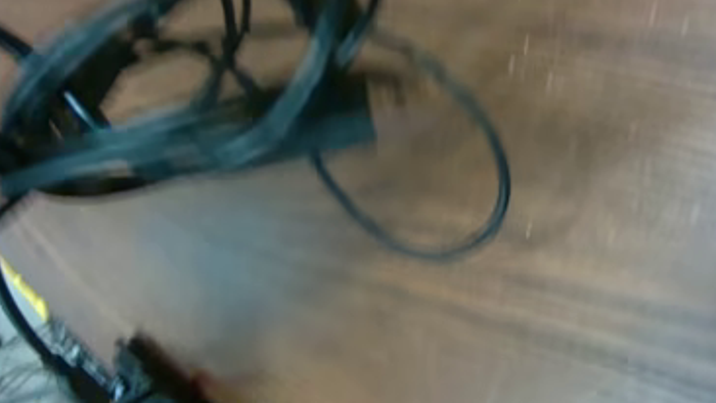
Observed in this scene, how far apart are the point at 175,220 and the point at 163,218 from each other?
0.064 ft

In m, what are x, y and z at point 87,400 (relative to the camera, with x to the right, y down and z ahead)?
(-0.236, 0.174, 0.553)

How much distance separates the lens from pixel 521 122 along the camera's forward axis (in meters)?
0.276

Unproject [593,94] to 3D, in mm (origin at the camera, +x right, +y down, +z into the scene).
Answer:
(95, -43, 253)

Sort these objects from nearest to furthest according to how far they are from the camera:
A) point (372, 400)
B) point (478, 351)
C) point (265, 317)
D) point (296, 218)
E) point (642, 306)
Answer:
point (642, 306) < point (478, 351) < point (372, 400) < point (296, 218) < point (265, 317)

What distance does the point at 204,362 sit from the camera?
0.468 meters

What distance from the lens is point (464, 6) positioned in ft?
0.962

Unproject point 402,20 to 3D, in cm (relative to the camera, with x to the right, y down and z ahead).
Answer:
(2.2, -9.0, 31.9)

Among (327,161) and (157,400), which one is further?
(157,400)

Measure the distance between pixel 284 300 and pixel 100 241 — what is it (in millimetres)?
259

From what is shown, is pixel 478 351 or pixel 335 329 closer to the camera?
pixel 478 351

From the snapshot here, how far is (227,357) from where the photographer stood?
1.465 ft

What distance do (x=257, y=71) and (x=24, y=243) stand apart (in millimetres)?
456

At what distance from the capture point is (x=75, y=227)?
0.616 m

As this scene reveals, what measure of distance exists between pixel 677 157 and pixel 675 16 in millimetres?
51

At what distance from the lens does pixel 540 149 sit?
0.887 ft

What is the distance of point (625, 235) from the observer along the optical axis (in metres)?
0.248

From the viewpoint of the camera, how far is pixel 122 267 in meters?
0.551

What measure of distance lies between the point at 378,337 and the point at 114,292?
31.6 centimetres

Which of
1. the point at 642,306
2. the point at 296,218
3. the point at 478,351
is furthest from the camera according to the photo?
the point at 296,218

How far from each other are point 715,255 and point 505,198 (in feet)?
0.291

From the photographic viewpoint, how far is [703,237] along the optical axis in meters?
0.228

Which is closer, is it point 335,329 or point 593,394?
point 593,394
